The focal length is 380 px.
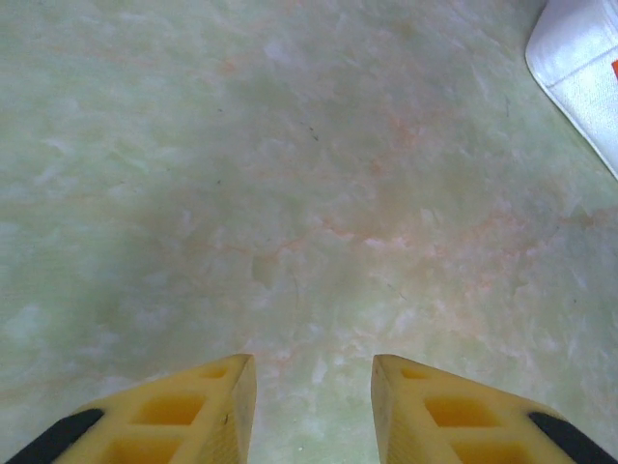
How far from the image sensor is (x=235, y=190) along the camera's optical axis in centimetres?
22.1

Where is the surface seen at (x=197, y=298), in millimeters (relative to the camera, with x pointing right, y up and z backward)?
(-57, -34, -194)

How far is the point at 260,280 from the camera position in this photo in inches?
8.39

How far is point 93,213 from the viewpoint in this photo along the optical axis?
7.18 inches

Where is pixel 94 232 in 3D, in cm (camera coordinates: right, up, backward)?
(-10.3, 0.0, -18.0)

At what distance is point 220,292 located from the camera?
0.658 feet

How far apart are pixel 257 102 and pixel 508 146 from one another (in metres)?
0.265

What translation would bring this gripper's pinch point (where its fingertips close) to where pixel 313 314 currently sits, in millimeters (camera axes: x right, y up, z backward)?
(1, -19, -127)

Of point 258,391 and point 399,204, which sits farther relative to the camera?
point 399,204

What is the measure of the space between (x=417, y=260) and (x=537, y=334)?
135mm

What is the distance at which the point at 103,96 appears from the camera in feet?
0.658

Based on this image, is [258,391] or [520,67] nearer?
[258,391]

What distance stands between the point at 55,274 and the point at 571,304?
40.3 cm

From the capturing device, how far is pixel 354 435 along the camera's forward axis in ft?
0.699

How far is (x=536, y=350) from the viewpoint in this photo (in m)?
0.307

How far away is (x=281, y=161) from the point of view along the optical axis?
0.242 meters

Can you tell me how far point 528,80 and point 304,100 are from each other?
1.042 feet

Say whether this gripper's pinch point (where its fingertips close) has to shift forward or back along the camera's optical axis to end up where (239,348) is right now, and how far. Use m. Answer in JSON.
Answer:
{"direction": "forward", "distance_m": 0.102}

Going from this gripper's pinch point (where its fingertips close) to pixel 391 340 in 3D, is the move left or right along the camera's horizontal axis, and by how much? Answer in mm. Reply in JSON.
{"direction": "right", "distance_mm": 52}

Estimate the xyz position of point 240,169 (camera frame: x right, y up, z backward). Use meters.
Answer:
(-0.041, 0.037, -0.227)

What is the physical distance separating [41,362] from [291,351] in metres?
0.116

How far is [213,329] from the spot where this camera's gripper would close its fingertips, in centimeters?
11.2

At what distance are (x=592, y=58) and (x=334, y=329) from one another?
0.410 metres

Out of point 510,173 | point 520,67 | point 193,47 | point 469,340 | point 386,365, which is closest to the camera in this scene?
point 386,365

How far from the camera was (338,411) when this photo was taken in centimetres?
21.3

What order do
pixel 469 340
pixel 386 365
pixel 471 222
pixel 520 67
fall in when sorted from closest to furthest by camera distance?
pixel 386 365 → pixel 469 340 → pixel 471 222 → pixel 520 67
